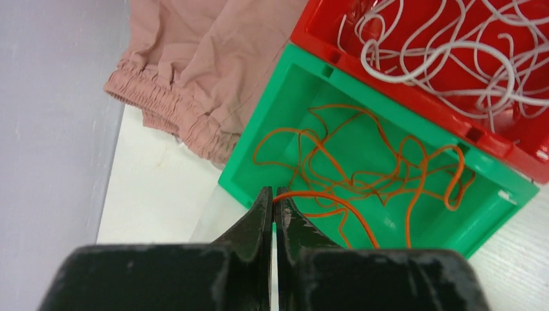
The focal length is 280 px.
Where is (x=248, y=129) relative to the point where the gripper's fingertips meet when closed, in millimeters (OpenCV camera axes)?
(-20, -38, 60)

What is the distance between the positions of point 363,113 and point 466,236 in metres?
0.118

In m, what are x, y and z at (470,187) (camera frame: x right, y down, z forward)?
(0.134, 0.022, 0.195)

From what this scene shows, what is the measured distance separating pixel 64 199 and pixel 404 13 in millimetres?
479

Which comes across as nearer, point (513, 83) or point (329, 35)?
point (513, 83)

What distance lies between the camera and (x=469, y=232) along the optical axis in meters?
0.182

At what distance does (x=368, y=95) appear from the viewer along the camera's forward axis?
0.550 ft

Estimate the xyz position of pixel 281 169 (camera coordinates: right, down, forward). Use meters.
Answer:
(0.002, 0.012, 0.265)

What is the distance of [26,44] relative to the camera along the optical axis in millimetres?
290

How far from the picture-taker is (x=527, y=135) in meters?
0.173

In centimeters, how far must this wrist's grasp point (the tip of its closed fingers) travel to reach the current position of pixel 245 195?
7.2

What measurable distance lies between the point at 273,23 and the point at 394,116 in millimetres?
126

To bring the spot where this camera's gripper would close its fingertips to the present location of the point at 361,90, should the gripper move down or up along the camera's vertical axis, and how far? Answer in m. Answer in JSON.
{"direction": "up", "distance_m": 0.059}

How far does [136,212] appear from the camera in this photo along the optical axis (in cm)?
39.9

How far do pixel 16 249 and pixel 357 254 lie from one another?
1.676 feet

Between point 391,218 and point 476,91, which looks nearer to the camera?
point 476,91

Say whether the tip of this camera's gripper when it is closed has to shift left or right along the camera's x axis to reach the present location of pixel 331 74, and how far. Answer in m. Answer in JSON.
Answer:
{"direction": "right", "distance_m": 0.035}

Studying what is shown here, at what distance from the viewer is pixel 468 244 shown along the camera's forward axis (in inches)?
7.36

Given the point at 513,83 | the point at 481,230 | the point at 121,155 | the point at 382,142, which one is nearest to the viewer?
the point at 513,83

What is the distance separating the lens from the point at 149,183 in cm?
38.0

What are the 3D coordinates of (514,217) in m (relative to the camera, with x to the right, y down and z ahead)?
(0.175, 0.045, 0.206)

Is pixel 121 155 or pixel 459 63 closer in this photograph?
pixel 459 63

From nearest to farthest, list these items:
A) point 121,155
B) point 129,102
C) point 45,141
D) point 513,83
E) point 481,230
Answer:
1. point 513,83
2. point 481,230
3. point 129,102
4. point 45,141
5. point 121,155

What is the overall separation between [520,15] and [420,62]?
6.3cm

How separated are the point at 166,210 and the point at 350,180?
0.250 meters

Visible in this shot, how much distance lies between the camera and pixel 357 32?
8.50 inches

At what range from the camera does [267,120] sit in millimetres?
209
